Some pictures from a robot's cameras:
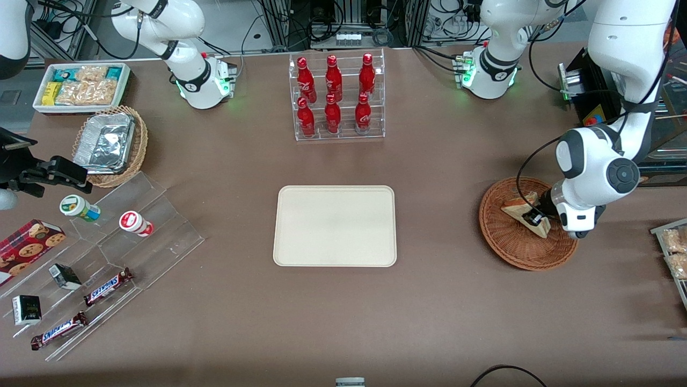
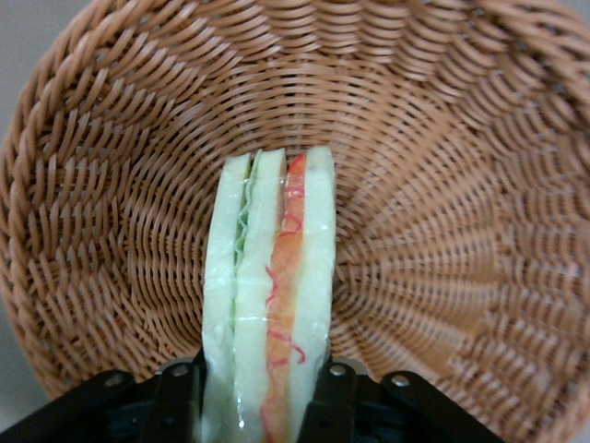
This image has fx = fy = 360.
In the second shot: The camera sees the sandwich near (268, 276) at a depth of 129 mm.
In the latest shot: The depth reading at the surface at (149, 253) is 205 mm.
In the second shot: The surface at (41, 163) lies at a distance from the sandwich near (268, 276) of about 116 mm.
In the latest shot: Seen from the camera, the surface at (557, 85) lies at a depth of 137 mm.
